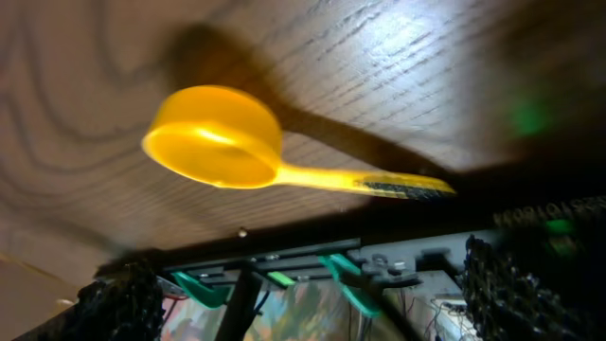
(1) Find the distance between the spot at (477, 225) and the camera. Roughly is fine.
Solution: 0.15 metres
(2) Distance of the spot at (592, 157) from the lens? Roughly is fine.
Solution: 0.13 metres
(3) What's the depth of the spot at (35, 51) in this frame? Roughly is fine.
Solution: 0.17 metres
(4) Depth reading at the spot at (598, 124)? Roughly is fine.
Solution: 0.12 metres
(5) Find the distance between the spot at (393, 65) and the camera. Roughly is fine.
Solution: 0.13 metres
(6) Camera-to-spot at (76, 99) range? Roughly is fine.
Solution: 0.20 metres
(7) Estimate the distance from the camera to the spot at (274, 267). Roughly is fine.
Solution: 0.28 metres
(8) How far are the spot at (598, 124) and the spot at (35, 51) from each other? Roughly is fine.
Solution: 0.28 metres
